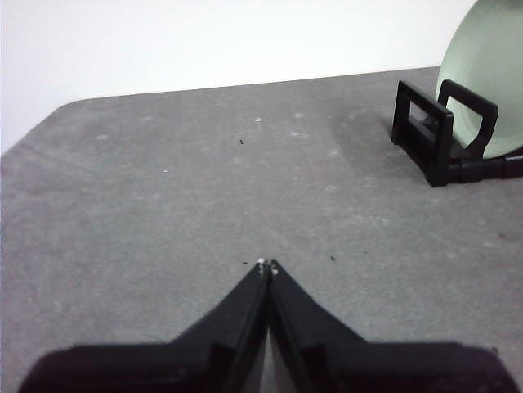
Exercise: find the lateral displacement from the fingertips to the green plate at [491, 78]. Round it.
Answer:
10 inches right
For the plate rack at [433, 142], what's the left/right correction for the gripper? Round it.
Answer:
7 inches right
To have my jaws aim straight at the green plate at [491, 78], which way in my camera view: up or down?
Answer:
up
